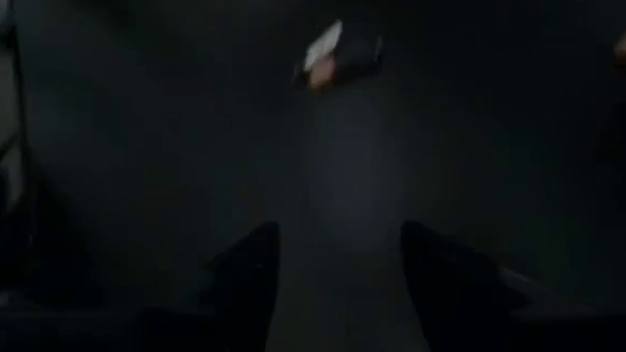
<question>Now find how far the spot at pixel (86, 99) is from the spot at pixel (108, 325). (in centimetres)</question>
<answer>Approximately 37.3 centimeters</answer>
<question>From the camera's point of view, which is nearer: the spot at pixel (143, 148) or the spot at pixel (370, 54)?</question>
<answer>The spot at pixel (370, 54)</answer>
<question>If I drew a straight line from the spot at pixel (7, 295) to the spot at pixel (417, 3), how long would it be? (in centimetres)</question>
<answer>Approximately 41.2 centimeters</answer>
<question>Estimate the camera's range to the spot at pixel (7, 295). (in centimetres)</question>
<answer>Approximately 30.0 centimeters</answer>
<question>Of the spot at pixel (86, 99) and the spot at pixel (108, 325), which is a longer way from the camera?</question>
<answer>The spot at pixel (86, 99)</answer>
<question>I'd like the distance from the camera to the spot at pixel (505, 119). (in centimetres)</question>
<answer>Approximately 21.7 centimeters</answer>
<question>What is the direct line distance between the spot at pixel (370, 54) and the spot at pixel (143, 148)? (in centimetres)</question>
<answer>Approximately 20.4 centimeters</answer>
<question>distance camera the spot at pixel (417, 3)
(in centimetres)</question>
<answer>Approximately 25.0 centimeters</answer>
